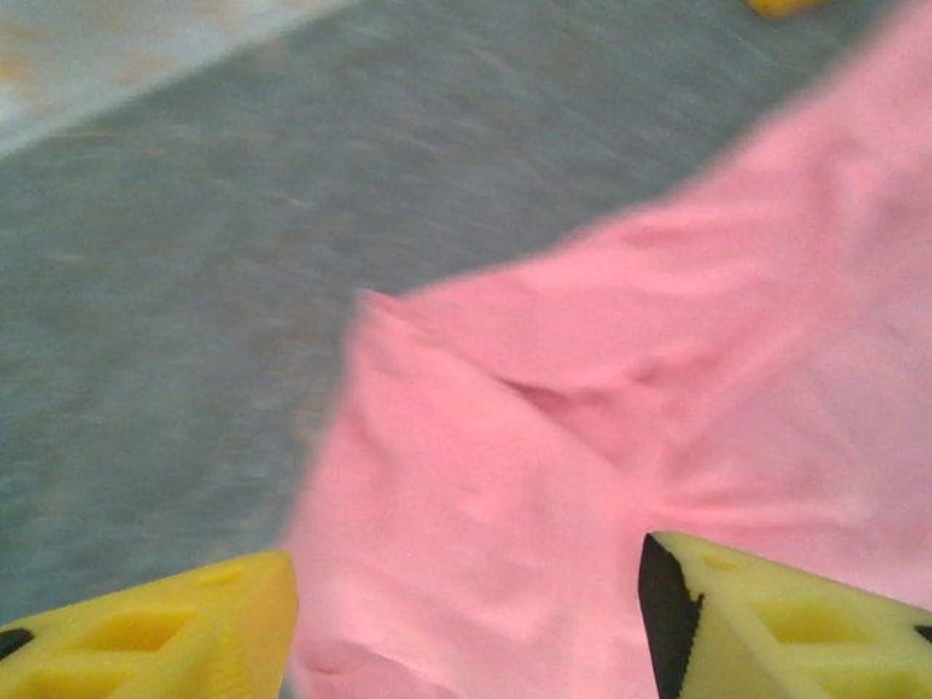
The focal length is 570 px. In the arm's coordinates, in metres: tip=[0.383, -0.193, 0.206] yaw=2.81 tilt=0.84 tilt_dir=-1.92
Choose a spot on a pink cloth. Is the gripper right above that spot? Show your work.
Pink cloth: pixel (707, 367)
Spot straight below the gripper: (467, 578)
Offset right in the picture ≈ 0.129 m
Offset up in the picture ≈ 0.104 m
Picture right, in the arm's axes = (cos(yaw), sin(yaw)) = (cos(2.81), sin(2.81)) = (-0.946, 0.326)
Picture up, in the arm's axes = (-sin(yaw), cos(yaw)) = (-0.326, -0.946)
Move = offset right × picture right + offset up × picture up = 0.129 × (-0.946, 0.326) + 0.104 × (-0.326, -0.946) = (-0.156, -0.056) m
New position = tip + move = (0.383, -0.193) + (-0.156, -0.056) = (0.227, -0.249) m
Distance to move = √((-0.156)² + (-0.056)²) = 0.166 m
Lined up (within 0.02 m)? 0.166 ≥ 0.02, so no
